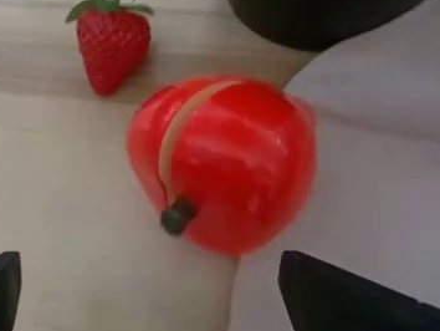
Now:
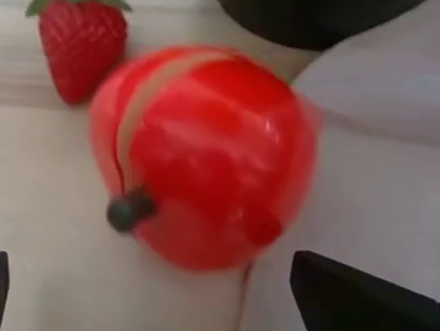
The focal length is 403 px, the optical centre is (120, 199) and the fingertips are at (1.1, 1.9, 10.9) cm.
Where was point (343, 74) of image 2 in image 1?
[336, 74]
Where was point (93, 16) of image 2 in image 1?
[123, 24]
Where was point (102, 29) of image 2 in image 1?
[130, 34]
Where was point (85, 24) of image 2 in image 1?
[115, 30]
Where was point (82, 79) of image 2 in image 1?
[113, 75]
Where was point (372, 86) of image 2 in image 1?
[360, 86]
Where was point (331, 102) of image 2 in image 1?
[325, 101]
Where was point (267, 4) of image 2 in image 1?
[272, 13]
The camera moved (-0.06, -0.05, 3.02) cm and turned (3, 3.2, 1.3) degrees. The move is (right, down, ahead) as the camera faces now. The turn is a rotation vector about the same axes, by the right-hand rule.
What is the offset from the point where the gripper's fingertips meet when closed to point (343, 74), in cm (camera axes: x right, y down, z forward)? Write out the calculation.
In image 1: (336, 74)
Lens distortion: small
With the camera's turn undone = (336, 74) rotated by (-3, -3.2, -1.3) degrees = (302, 95)
Parallax in x = 302 - 343 = -41 px
Pixels from centre = 302 - 120 = 182 px
Depth = (focal length * move right - pixels from centre * move ahead) / parallax = (403 * (-0.06) - 182 * 3.02) / (-41) = (-24.18 - 549.64) / (-41) = -573.82 / (-41) = 14.0 cm
Right of the camera = (x - centre x) * depth / focal length = (343 - 120) * 14.0 / 403 = 7.7 cm
Down from the camera = (y - centre y) * depth / focal length = (74 - 199) * 14.0 / 403 = -4.3 cm
From the fingertips = (right, down, depth) - fingertips = (7.7, -4.3, 14.0) - (1.1, 1.9, 10.9) = (6.6, -6.2, 3.1) cm
Would closing now pinch that exact spot? no
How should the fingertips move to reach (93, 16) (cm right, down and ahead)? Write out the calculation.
In image 1: (123, 24)
Lens distortion: small
With the camera's turn undone = (123, 24) rotated by (-3, -3.2, -1.3) degrees = (97, 49)
Parallax in y = 49 - 16 = 33 px
Pixels from centre = 49 - 199 = -150 px
Depth = (focal length * move down - pixels from centre * move ahead) / parallax = (403 * (-0.05) - (-150) * 3.02) / 33 = (-20.15 - (-453)) / 33 = 432.85 / 33 = 13.1 cm
Right of the camera = (x - centre x) * depth / focal length = (93 - 120) * 13.1 / 403 = -0.9 cm
Down from the camera = (y - centre y) * depth / focal length = (16 - 199) * 13.1 / 403 = -5.9 cm
From the fingertips = (right, down, depth) - fingertips = (-0.9, -5.9, 13.1) - (1.1, 1.9, 10.9) = (-2.0, -7.8, 2.2) cm
Would closing now pinch that exact spot? no
